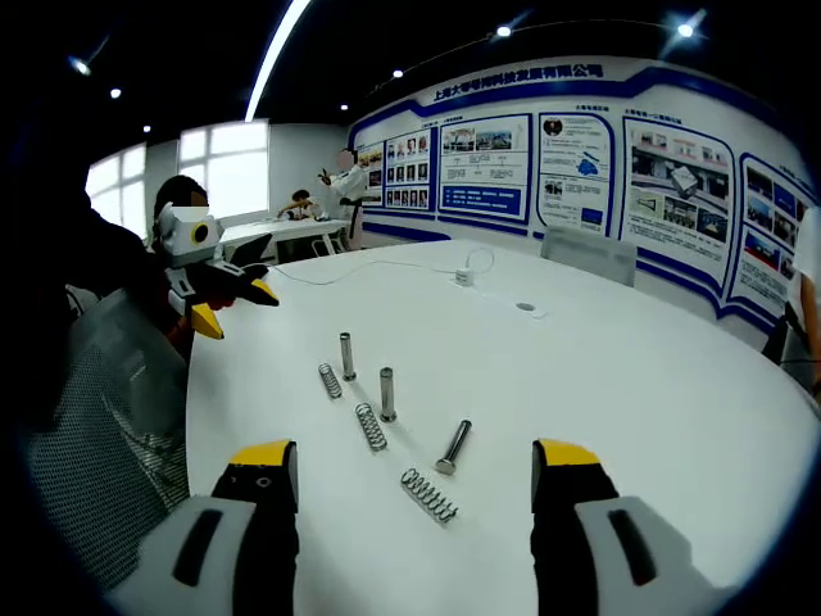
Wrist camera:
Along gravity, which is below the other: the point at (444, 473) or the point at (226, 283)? the point at (444, 473)
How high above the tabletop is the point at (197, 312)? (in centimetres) 11.3 centimeters
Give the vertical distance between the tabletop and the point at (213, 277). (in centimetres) 12.7 centimeters
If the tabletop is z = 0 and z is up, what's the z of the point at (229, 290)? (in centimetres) 10.8 centimeters
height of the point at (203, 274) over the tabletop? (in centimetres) 13.4 centimeters
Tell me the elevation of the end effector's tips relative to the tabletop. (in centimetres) 9.3 centimeters
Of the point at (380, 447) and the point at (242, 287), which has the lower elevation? the point at (380, 447)
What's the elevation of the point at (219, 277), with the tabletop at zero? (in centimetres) 12.6 centimeters
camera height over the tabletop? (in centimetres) 20.2 centimeters
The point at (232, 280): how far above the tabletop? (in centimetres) 12.1 centimeters
